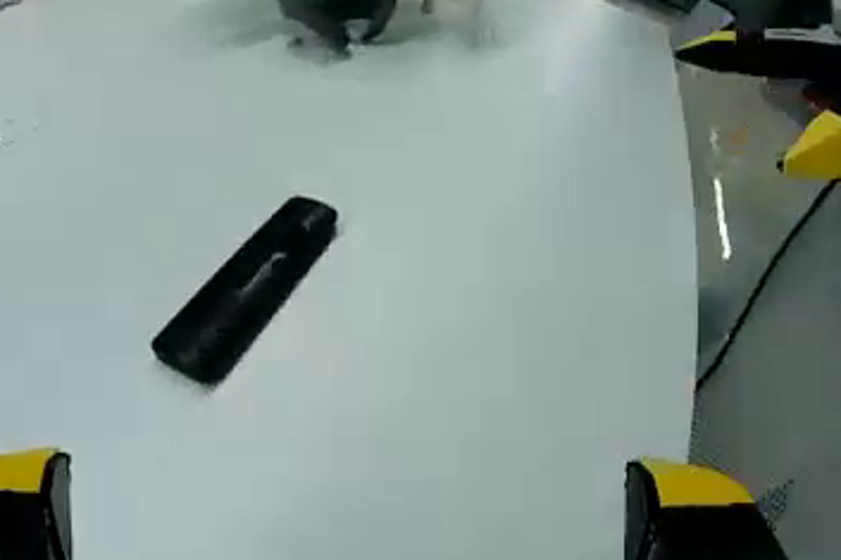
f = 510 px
Input: When adding a border on one side to centre the long black remote, which side is left without a border, left or right?
Output: right
Input: A person stands in front of the camera, facing it. Which of their hands, right or left, is farther from the long black remote?
Output: left
